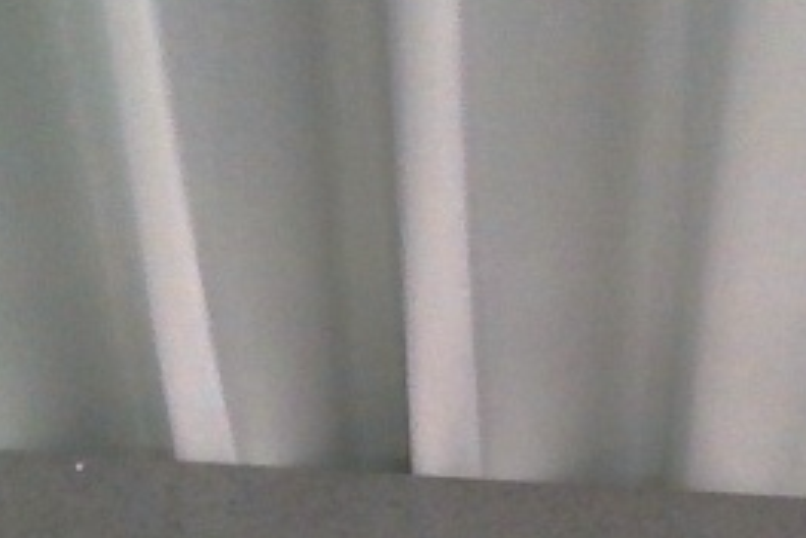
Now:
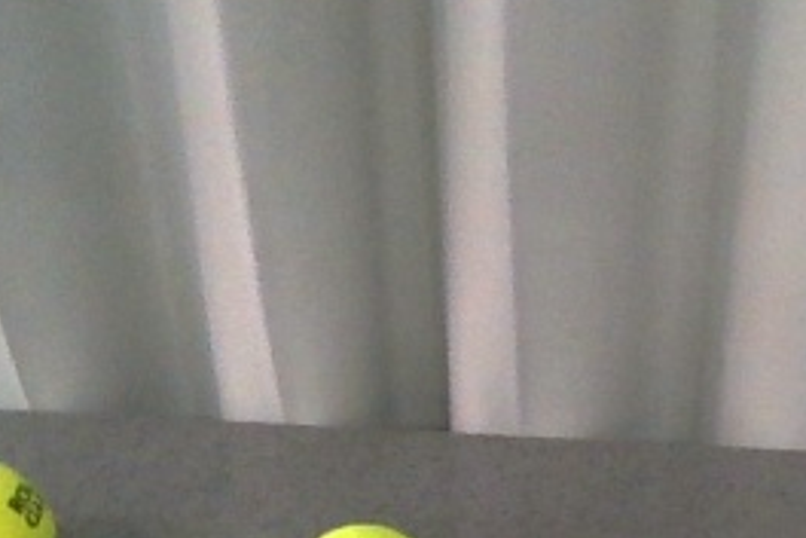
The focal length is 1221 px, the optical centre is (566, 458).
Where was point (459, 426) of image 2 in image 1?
[419, 467]
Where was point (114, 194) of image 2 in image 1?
[58, 225]
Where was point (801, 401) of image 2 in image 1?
[772, 444]
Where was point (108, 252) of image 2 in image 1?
[53, 284]
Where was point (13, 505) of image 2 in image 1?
out of view
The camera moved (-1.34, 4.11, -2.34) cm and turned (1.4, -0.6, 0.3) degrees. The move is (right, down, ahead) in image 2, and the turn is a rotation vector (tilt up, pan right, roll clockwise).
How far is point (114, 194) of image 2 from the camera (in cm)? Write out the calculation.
In image 1: (58, 225)
Lens distortion: small
Without the rotation = (58, 225) rotated by (-1.4, 0.6, -0.3) degrees = (74, 259)
Shift in y = 259 - 194 = 65 px
Pixels from centre = 259 - 458 = -199 px
Depth = (focal length * move down - pixels from centre * move ahead) / shift = (1221 * 4.11 - (-199) * (-2.34)) / 65 = (5018.31 - 465.66) / 65 = 4552.65 / 65 = 70.0 cm
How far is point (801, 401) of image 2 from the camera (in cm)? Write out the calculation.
In image 1: (772, 444)
Lens distortion: small
Without the rotation = (772, 444) rotated by (-1.4, 0.6, -0.3) degrees = (785, 473)
Shift in y = 473 - 401 = 72 px
Pixels from centre = 473 - 458 = 15 px
Depth = (focal length * move down - pixels from centre * move ahead) / shift = (1221 * 4.11 - 15 * (-2.34)) / 72 = (5018.31 - (-35.1)) / 72 = 5053.41 / 72 = 70.2 cm
